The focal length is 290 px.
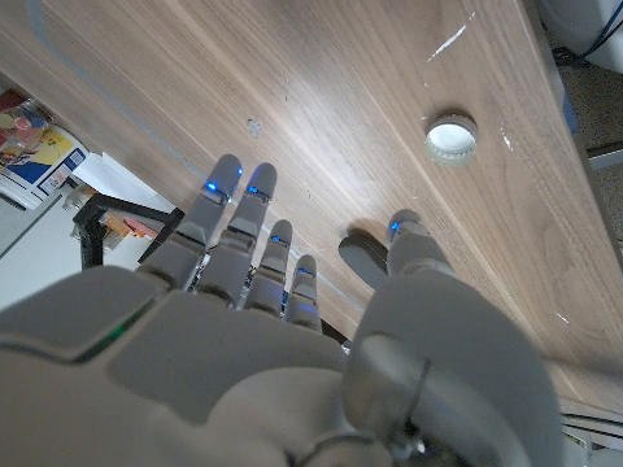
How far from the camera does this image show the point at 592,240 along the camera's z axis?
0.25 metres

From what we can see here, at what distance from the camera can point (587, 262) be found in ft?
0.90

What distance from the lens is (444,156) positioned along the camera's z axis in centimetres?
24.0

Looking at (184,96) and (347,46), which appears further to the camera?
(184,96)

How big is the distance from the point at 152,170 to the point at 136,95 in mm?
229

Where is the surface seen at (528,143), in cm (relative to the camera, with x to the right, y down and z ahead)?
(16.3, -6.2, 21.5)

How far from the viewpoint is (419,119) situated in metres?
0.24

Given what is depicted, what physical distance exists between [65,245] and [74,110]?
1770 mm

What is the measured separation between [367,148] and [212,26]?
17.7 cm

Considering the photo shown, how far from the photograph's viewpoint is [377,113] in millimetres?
255

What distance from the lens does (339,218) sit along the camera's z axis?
1.367 ft

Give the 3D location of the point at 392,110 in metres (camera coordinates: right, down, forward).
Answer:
(0.069, -0.096, 0.246)

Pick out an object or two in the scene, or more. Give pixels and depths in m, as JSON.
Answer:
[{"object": "cap", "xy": [451, 135], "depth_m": 0.224}]

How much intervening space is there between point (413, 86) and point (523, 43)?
2.73 inches

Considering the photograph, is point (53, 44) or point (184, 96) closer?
point (184, 96)

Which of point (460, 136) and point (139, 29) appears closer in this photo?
point (460, 136)

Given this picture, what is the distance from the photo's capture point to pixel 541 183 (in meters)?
0.23

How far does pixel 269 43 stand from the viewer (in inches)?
9.98
